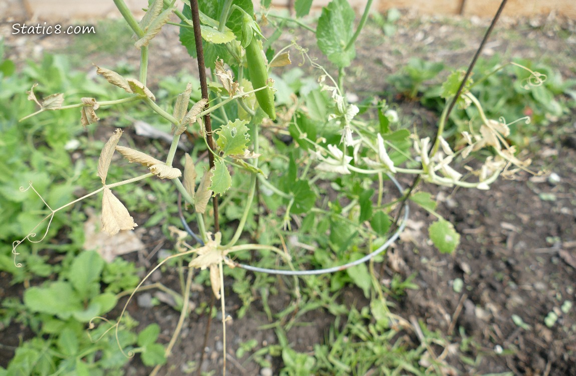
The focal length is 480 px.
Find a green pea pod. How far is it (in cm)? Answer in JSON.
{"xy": [260, 77], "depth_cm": 42.2}
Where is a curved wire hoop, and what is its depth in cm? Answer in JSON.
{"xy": [327, 269], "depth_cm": 58.9}
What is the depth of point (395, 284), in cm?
80.1
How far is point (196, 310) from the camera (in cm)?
75.2
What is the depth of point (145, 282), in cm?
78.2
